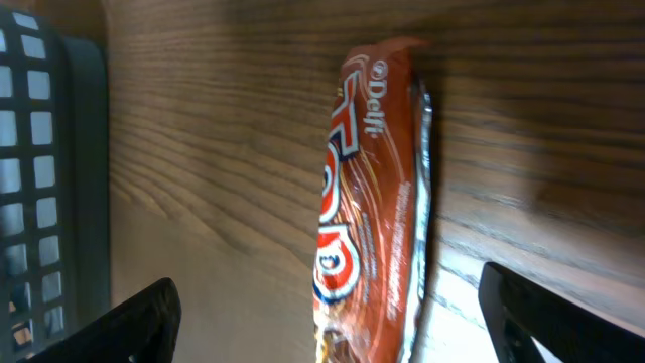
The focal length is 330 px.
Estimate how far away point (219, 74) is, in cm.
20.6
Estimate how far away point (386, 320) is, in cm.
13.5
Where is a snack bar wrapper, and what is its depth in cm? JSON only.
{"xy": [375, 211], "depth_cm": 12.2}
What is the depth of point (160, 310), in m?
0.08
